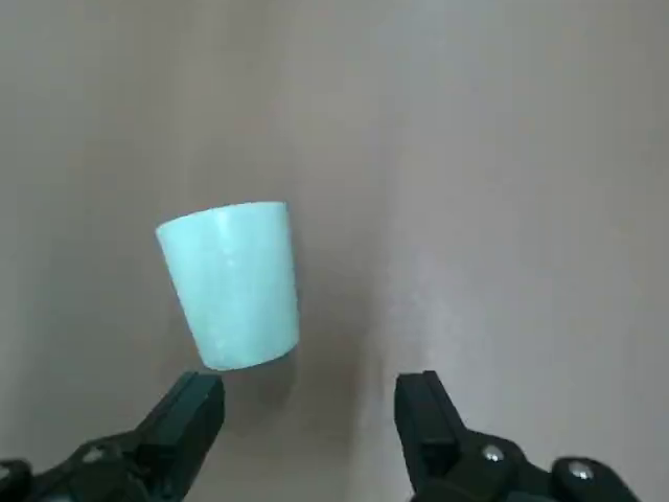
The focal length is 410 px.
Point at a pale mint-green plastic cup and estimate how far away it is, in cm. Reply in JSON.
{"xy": [228, 255], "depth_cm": 21.1}
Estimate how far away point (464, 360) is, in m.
0.256
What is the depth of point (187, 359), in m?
0.266
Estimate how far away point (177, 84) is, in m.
0.300
